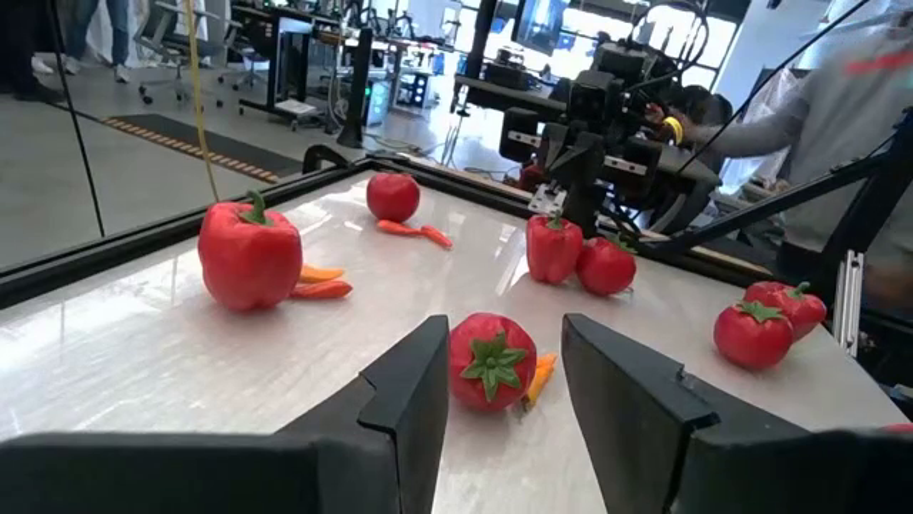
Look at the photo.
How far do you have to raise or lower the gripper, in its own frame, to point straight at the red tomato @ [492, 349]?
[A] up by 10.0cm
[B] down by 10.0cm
B
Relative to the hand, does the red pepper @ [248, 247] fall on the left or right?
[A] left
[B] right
A
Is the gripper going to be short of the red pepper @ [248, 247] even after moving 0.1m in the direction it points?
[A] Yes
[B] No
A
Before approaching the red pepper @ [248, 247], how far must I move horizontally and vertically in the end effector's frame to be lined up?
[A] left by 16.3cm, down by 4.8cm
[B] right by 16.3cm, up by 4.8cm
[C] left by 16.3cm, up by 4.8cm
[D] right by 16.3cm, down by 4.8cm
A
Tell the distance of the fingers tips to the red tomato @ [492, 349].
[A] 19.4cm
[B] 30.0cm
A
